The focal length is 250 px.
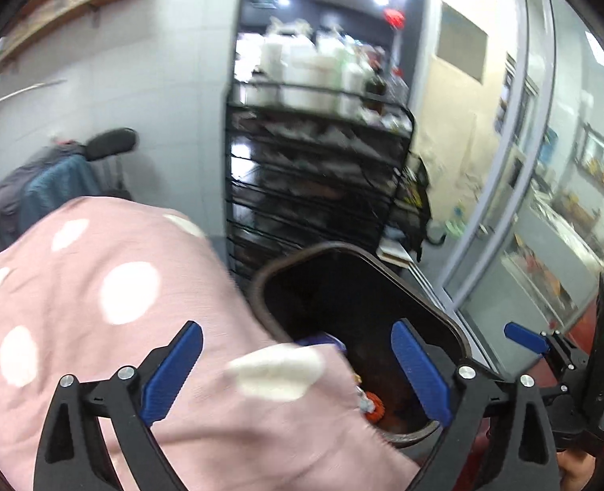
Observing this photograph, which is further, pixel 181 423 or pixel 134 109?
pixel 134 109

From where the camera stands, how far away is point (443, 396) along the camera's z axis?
60 mm

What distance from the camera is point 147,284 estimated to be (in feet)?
0.661

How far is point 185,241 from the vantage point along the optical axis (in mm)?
290

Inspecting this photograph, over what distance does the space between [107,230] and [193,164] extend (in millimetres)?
1011

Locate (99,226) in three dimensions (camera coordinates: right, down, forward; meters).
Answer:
(-0.274, -0.029, 0.248)

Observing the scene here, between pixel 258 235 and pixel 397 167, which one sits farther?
pixel 258 235

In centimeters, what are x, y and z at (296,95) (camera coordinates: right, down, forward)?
(-1.1, -37.0, 52.4)

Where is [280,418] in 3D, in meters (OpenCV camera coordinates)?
(-0.013, 0.109, 0.126)

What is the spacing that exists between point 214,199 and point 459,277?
1.380 meters

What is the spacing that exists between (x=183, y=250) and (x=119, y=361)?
0.149 metres

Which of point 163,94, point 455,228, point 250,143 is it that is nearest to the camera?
point 250,143

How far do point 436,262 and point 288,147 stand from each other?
52.15 inches

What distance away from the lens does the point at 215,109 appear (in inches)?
38.89

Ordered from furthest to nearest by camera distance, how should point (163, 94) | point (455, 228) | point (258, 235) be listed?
point (455, 228), point (163, 94), point (258, 235)

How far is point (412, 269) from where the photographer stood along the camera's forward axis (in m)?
1.364

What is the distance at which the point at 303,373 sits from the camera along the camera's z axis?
0.166 metres

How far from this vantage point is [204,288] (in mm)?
226

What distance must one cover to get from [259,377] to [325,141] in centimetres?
51.0

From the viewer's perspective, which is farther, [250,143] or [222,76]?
[222,76]

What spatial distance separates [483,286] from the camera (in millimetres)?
912

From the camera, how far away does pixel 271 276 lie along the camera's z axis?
0.333 metres

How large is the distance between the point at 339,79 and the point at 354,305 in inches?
20.63
